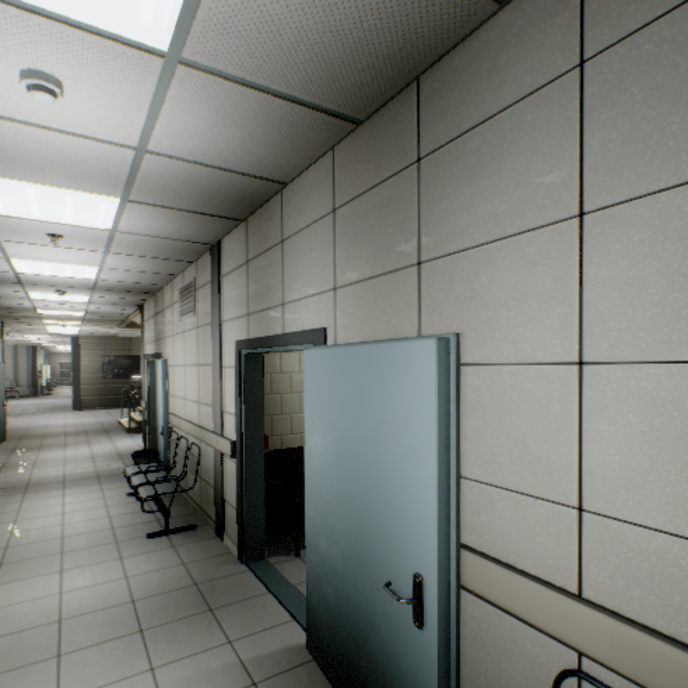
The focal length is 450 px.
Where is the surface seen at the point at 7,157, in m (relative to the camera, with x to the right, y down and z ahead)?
(-2.14, -1.17, 3.07)

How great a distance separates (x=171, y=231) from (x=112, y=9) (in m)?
2.96

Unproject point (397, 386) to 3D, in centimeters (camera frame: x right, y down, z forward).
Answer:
(24, 20, 195)

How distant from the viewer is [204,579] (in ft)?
13.1

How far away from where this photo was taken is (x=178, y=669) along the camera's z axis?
278cm

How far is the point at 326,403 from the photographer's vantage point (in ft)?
8.68

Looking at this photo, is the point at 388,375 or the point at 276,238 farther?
the point at 276,238

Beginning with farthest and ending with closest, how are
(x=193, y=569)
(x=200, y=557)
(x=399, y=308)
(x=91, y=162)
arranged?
(x=200, y=557) → (x=193, y=569) → (x=91, y=162) → (x=399, y=308)

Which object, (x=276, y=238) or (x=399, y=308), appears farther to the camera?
(x=276, y=238)

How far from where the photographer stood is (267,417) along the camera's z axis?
5.27 m

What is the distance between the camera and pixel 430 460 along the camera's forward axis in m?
1.73

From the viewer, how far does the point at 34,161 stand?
313 centimetres

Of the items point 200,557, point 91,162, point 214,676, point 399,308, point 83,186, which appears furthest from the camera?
point 200,557

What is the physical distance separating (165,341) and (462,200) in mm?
6965

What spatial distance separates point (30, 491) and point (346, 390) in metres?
7.08

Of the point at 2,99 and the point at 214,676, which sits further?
the point at 214,676

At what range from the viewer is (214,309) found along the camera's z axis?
202 inches

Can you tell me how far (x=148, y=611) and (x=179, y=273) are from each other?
15.3 ft

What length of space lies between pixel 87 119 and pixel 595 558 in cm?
316

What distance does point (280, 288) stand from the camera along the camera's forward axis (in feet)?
11.9

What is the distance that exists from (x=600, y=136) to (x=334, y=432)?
5.98 feet

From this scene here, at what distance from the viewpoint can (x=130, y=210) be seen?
406cm

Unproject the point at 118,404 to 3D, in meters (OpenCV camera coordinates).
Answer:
(-10.21, 2.87, 20.71)
